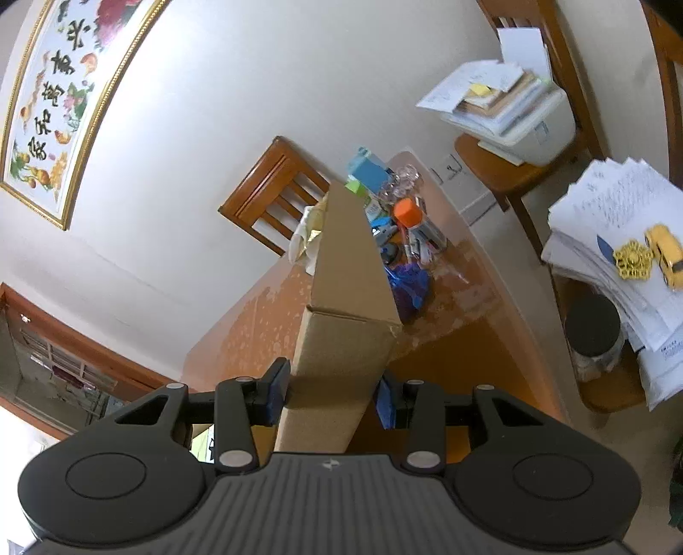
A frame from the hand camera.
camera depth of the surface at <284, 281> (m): 0.68
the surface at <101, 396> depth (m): 2.54
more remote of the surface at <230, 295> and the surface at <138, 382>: surface at <138, 382>
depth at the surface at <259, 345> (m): 0.62
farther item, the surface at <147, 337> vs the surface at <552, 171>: surface at <147, 337>
